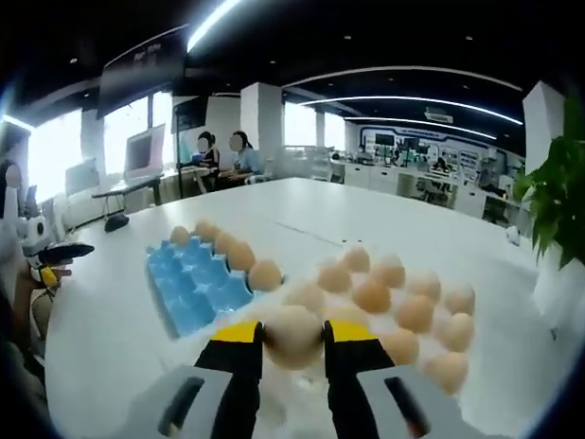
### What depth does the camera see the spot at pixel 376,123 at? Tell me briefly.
The camera is 5.58 m from the spot at pixel 376,123.

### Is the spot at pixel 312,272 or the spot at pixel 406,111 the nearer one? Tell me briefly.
Pretty sure it's the spot at pixel 312,272.

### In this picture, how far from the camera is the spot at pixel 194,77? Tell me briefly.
Maybe 2.92 m.

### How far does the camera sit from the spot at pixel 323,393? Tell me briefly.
0.10 m, roughly.

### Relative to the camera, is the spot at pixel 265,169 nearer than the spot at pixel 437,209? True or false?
False.

